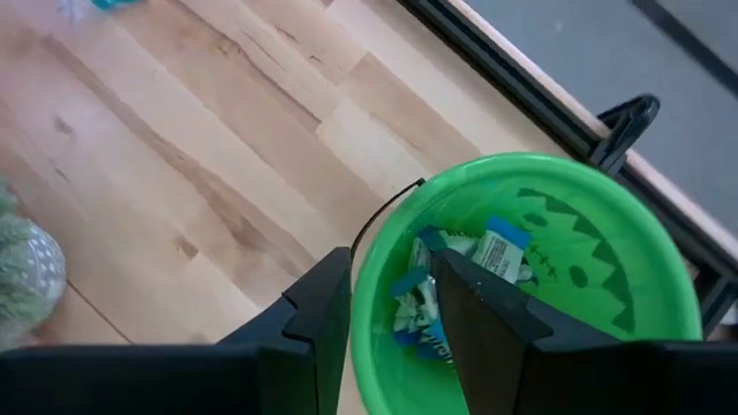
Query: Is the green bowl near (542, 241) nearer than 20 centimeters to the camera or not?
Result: Nope
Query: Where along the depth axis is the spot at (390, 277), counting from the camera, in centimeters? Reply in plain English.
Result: Looking through the camera, the spot at (390, 277) is about 28.3 centimeters away.
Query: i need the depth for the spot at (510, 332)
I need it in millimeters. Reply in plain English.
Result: The distance from the camera to the spot at (510, 332) is 63 millimeters.
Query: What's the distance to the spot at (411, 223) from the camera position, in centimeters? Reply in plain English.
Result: The depth of the spot at (411, 223) is 17.7 centimeters.
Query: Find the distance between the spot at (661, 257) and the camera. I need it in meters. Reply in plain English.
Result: The z-distance from the camera to the spot at (661, 257) is 0.185 meters.
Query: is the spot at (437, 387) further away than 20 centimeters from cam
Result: Yep
